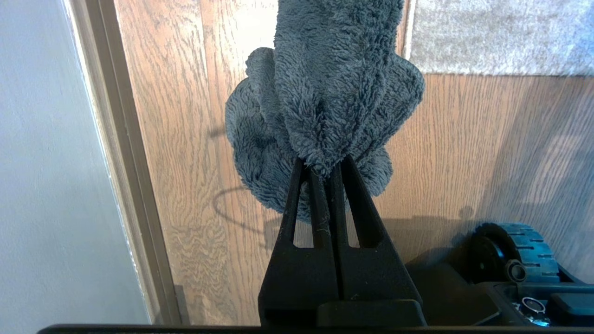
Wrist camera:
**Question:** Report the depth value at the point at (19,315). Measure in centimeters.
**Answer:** about 30.2cm

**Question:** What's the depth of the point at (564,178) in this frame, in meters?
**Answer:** about 0.509m

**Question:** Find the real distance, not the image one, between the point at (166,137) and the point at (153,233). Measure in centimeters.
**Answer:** about 17.7cm

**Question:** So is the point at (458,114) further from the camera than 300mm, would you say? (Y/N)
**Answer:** Y

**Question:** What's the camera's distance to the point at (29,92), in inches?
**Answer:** about 11.8in

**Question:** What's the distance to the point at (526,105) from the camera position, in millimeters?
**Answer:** about 460mm

